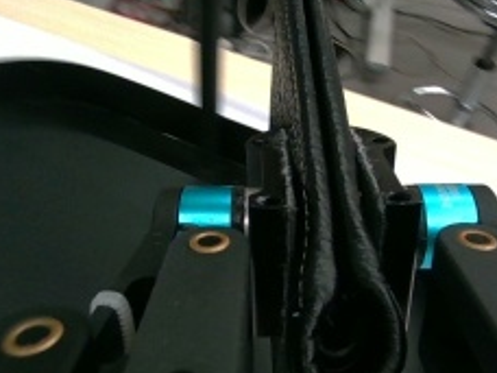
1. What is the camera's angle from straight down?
43°
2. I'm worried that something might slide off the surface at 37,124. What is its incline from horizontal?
8°
